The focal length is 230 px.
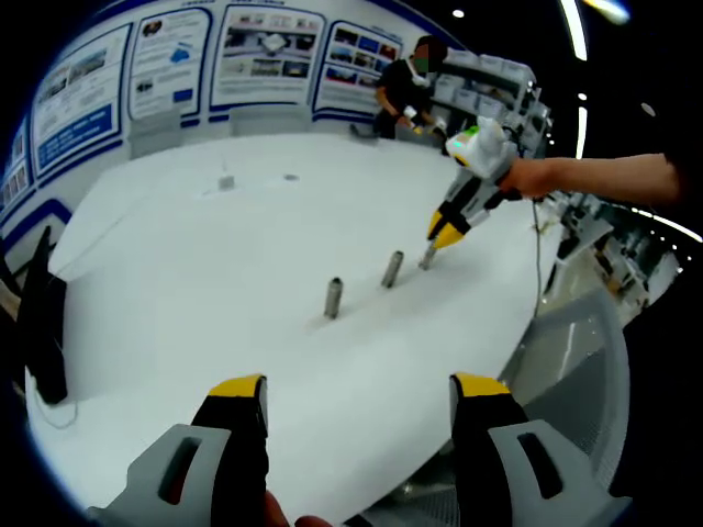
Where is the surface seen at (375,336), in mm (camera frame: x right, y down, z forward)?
(24, 79, 265)

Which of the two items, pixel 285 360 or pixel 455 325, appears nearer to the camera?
pixel 285 360

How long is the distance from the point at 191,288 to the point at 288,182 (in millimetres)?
364

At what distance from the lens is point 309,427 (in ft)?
0.570

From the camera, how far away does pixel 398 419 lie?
0.194 m

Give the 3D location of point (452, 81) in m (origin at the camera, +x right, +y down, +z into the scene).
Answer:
(1.118, -2.157, 1.866)

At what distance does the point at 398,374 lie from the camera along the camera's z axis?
23.3cm

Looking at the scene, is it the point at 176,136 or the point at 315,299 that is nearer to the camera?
the point at 315,299

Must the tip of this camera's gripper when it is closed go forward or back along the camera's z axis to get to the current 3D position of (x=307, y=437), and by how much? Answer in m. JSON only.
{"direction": "forward", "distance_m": 0.050}

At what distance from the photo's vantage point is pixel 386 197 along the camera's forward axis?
1.879 ft

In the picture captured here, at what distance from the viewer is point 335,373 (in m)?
0.221

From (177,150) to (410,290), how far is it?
99.9 centimetres

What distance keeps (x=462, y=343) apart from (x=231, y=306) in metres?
0.300

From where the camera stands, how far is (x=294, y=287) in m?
0.296

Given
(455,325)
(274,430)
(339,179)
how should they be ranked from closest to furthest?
(274,430) → (455,325) → (339,179)

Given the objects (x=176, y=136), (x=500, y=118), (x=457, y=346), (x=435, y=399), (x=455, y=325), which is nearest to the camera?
(x=435, y=399)

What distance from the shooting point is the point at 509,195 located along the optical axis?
26.9 cm

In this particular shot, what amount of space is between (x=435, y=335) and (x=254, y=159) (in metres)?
0.688

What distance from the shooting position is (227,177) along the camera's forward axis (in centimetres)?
42.1

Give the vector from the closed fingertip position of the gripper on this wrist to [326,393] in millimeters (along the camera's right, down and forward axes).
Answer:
(-31, 63, 88)

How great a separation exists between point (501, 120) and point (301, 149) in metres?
2.335

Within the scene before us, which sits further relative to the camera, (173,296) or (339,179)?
(339,179)

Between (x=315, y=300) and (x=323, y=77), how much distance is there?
2.403 meters

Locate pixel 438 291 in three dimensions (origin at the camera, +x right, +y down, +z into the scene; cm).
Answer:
(13.1, 3.5, 34.7)

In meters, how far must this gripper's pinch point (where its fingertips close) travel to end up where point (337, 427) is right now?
0.110

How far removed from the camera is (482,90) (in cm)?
240.6

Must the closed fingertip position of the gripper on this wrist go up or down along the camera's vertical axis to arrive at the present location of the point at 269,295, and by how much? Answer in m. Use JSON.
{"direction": "up", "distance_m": 0.025}
